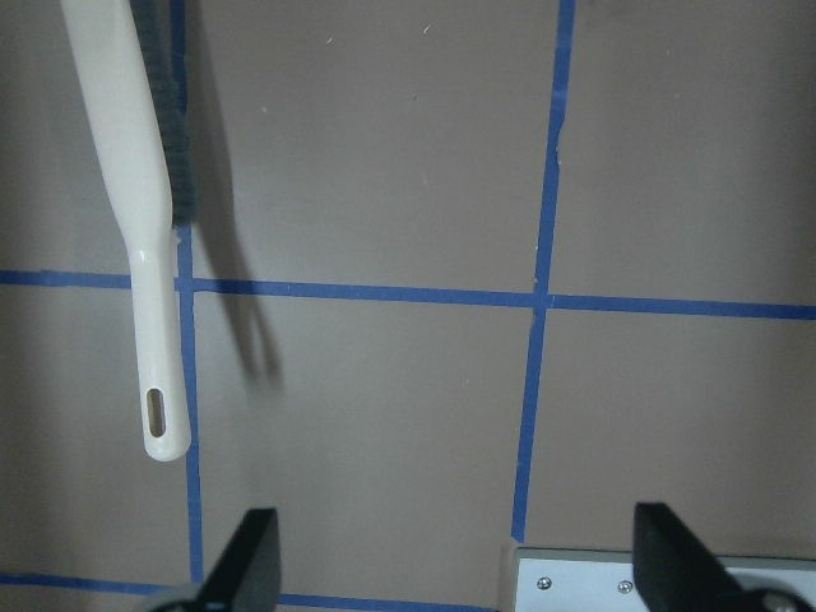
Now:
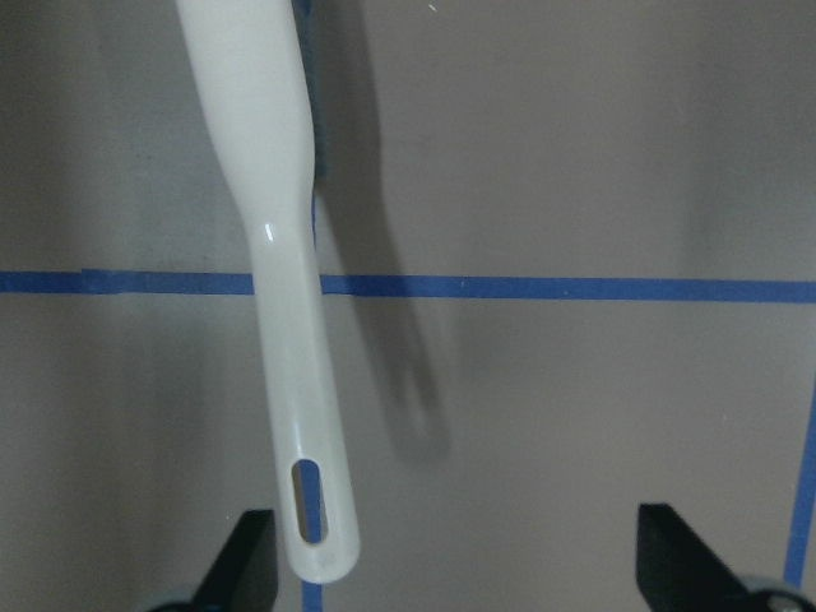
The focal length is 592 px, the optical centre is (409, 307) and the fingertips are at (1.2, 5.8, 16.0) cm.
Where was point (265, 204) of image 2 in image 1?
[138, 239]
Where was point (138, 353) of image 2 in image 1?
[78, 326]
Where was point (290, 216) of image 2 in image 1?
[152, 247]
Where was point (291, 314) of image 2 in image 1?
[152, 306]
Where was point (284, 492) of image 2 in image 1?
[142, 407]
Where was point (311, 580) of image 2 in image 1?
[157, 458]
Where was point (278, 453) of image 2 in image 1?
[140, 385]
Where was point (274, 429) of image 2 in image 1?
[139, 371]
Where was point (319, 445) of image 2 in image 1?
[163, 381]
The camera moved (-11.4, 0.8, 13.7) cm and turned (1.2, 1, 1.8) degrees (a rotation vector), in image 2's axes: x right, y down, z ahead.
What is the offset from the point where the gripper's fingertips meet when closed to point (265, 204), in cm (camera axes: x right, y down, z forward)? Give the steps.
Match in image 1: (138, 239)
Lens distortion: small
With the camera's turn undone = (138, 239) rotated by (-1.2, -1, -1.8) degrees = (124, 260)
Shift in x = 124 - 265 = -141 px
Pixels from centre = 124 - 409 = -285 px
Depth = (focal length * move right - pixels from centre * move ahead) / shift = (592 * (-11.4) - (-285) * 13.7) / (-141) = (-6748.8 - (-3904.5)) / (-141) = -2844.3 / (-141) = 20.2 cm
Right of the camera = (x - centre x) * depth / focal length = (265 - 409) * 20.2 / 592 = -4.9 cm
Down from the camera = (y - centre y) * depth / focal length = (204 - 307) * 20.2 / 592 = -3.5 cm
Offset = (right, down, depth) - fingertips = (-4.9, -3.5, 20.2) - (1.2, 5.8, 16.0) = (-6.1, -9.3, 4.2) cm
Is that point where the fingertips would close? no
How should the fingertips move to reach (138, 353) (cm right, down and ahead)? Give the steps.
Match in image 1: (78, 326)
Lens distortion: small
With the camera's turn undone = (78, 326) rotated by (-1.2, -1, -1.8) degrees = (65, 349)
Shift in x = 65 - 138 = -73 px
Pixels from centre = 65 - 409 = -344 px
Depth = (focal length * move right - pixels from centre * move ahead) / shift = (592 * (-11.4) - (-344) * 13.7) / (-73) = (-6748.8 - (-4712.8)) / (-73) = -2036 / (-73) = 27.9 cm
Right of the camera = (x - centre x) * depth / focal length = (138 - 409) * 27.9 / 592 = -12.8 cm
Down from the camera = (y - centre y) * depth / focal length = (353 - 307) * 27.9 / 592 = 2.2 cm
Offset = (right, down, depth) - fingertips = (-12.8, 2.2, 27.9) - (1.2, 5.8, 16.0) = (-14.0, -3.6, 11.9) cm
Is that point where the fingertips would close? no
